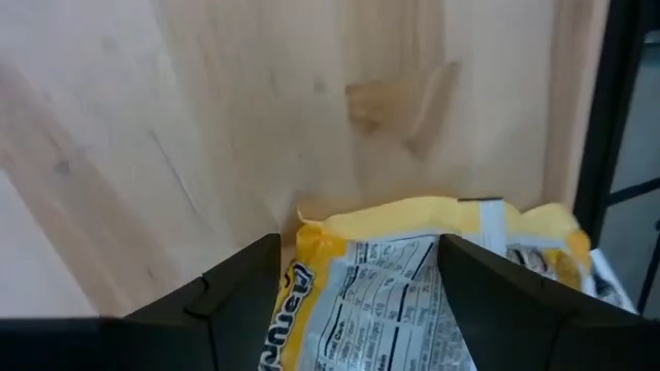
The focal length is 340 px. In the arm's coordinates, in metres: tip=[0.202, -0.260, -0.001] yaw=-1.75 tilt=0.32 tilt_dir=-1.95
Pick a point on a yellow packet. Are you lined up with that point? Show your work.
Yellow packet: pixel (414, 289)
Going straight down, the gripper lands at: (363, 246)
Offset right in the picture: about 0.009 m
Offset up in the picture: about -0.006 m
Picture right, in the arm's axes = (cos(yaw), sin(yaw)) = (cos(-1.75), sin(-1.75)) = (-0.178, -0.984)
Picture up, in the arm's axes = (-sin(yaw), cos(yaw)) = (0.984, -0.178)
Move = offset right * picture right + offset up * picture up = 0.009 * (-0.178, -0.984) + (-0.006) * (0.984, -0.178) = (-0.008, -0.008) m
Goal = tip + move = (0.202, -0.260) + (-0.008, -0.008) = (0.194, -0.268) m
Length of the move = sqrt((-0.008)^2 + (-0.008)^2) = 0.011 m
Lined up (within 0.02 m)? 0.011 < 0.02, so yes
